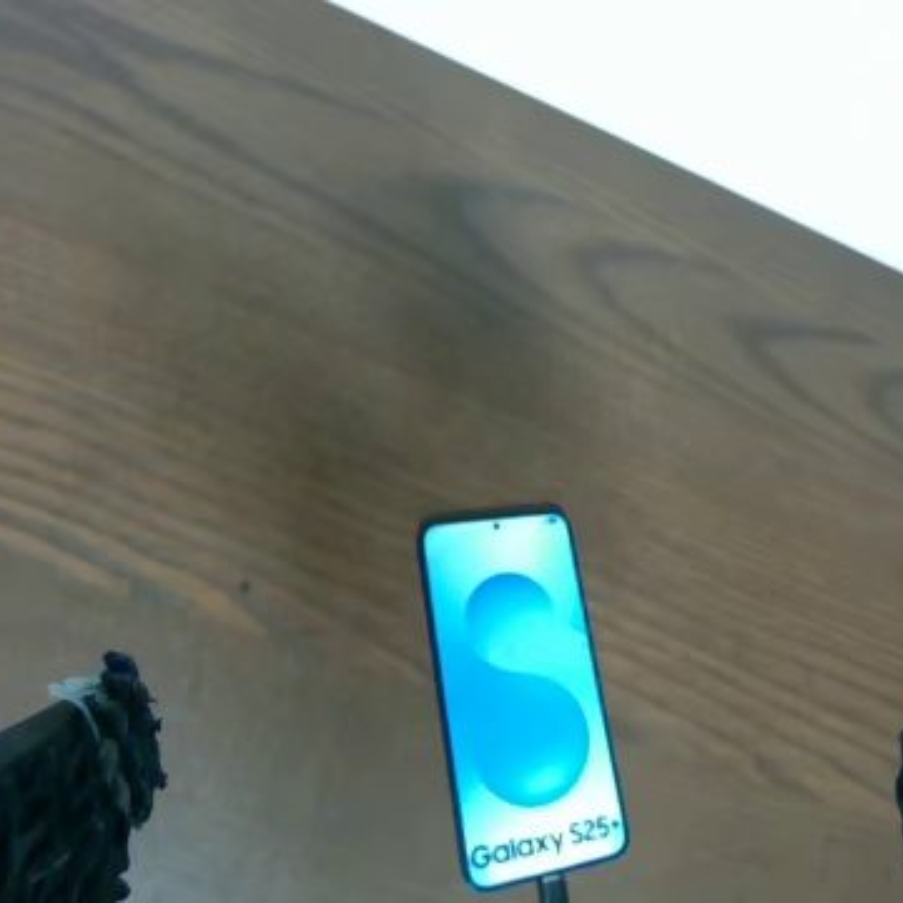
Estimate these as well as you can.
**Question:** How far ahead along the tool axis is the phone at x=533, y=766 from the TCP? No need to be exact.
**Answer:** roughly 19 cm

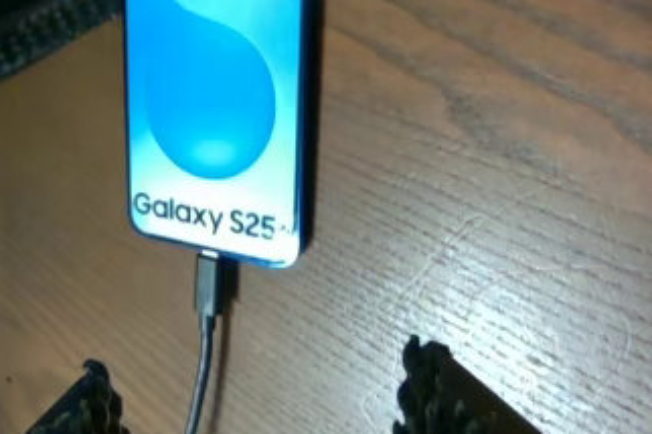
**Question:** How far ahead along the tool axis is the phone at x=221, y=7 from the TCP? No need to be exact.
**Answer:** roughly 15 cm

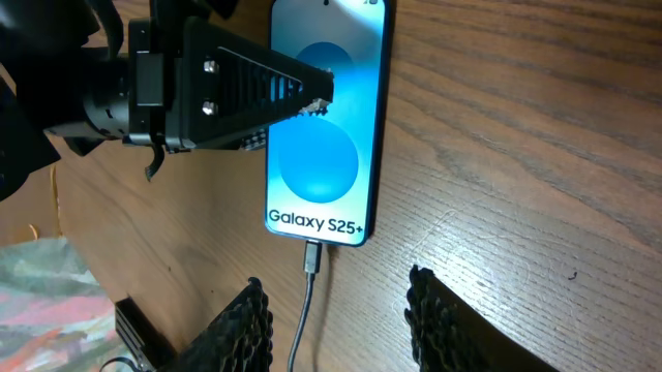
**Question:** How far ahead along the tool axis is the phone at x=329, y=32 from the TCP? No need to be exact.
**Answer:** roughly 16 cm

